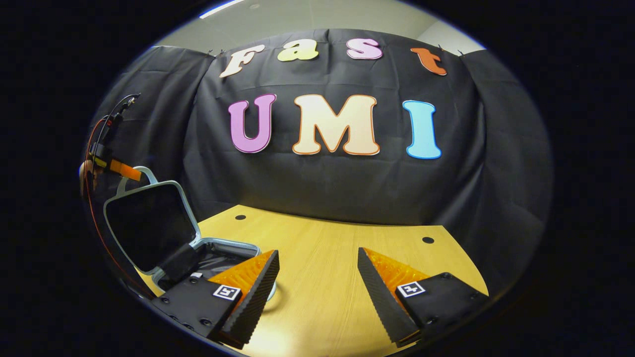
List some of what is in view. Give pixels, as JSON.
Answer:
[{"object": "suitcase lid", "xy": [149, 225]}]

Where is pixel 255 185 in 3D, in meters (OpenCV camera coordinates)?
(-0.318, 0.017, 0.756)

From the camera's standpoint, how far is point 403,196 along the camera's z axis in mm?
646

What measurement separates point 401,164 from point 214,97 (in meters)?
1.13

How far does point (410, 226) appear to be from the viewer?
66.3cm

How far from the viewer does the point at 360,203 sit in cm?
69.0

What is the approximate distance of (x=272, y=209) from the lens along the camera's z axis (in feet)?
2.59

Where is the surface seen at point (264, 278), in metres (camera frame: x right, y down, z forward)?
(-0.043, 0.087, 0.098)

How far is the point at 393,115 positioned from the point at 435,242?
662mm

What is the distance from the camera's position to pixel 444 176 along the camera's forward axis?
58.7cm

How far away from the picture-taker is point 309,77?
608 millimetres

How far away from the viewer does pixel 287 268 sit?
0.41 meters

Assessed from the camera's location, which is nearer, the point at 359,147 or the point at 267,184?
the point at 359,147

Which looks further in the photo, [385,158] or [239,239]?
[385,158]

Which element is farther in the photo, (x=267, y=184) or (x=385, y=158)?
(x=267, y=184)

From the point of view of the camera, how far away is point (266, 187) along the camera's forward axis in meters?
0.75

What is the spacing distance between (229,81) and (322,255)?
1137 mm

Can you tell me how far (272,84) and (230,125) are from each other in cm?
32.3
